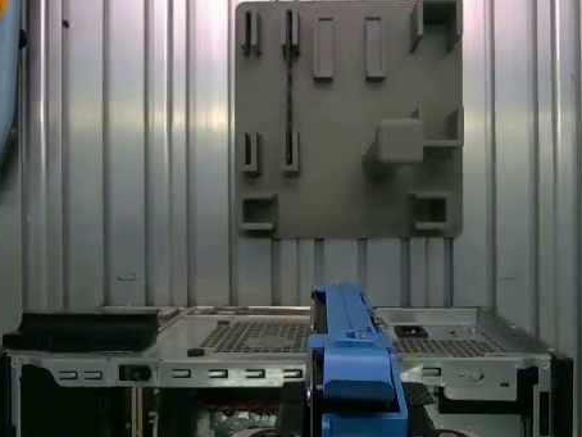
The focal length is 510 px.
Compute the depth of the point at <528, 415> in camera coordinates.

0.299 meters

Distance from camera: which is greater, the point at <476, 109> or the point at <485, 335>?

the point at <476, 109>

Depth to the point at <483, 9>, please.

0.457 meters

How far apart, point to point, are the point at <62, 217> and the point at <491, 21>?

0.444 meters

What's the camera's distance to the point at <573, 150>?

0.454 meters

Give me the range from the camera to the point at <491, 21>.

0.458 meters

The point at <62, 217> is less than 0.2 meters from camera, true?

nope

